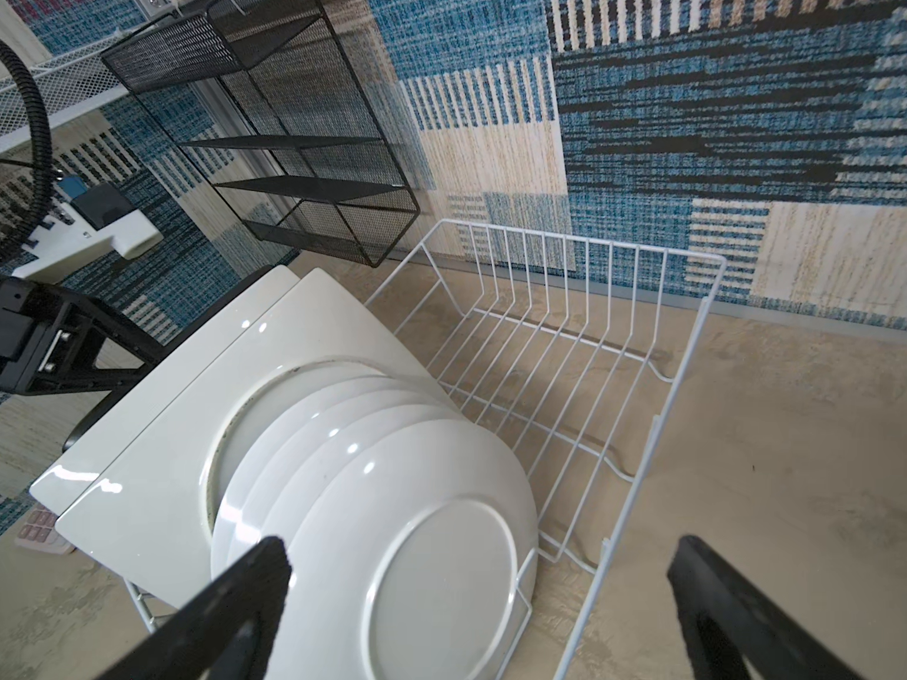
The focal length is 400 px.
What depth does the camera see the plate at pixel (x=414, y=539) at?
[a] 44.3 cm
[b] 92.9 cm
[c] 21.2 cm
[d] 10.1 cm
[c] 21.2 cm
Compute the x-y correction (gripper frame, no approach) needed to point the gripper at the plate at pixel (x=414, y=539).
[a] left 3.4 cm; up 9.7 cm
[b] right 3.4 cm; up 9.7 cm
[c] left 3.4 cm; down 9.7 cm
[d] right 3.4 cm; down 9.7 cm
[c] left 3.4 cm; down 9.7 cm
